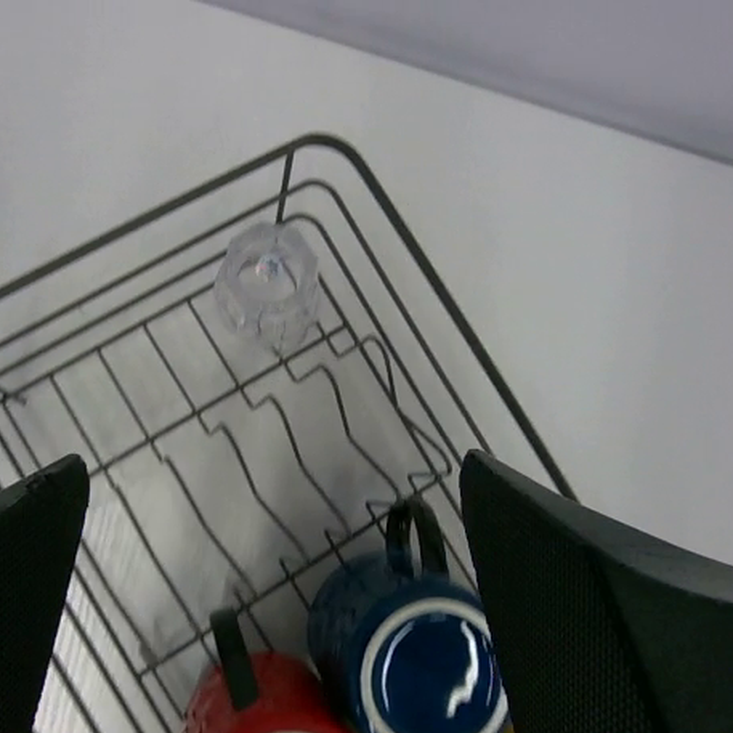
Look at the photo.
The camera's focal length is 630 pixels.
Slicing the image top to bottom at a point between the dark blue mug at pixel (400, 637) and the red mug at pixel (260, 714), would the dark blue mug at pixel (400, 637) be in the right or left half?
Options: right | left
right
When the dark blue mug at pixel (400, 637) is pulled away from the red mug at pixel (260, 714), which side of the dark blue mug at pixel (400, 637) goes last, right or left?
Options: right | left
left
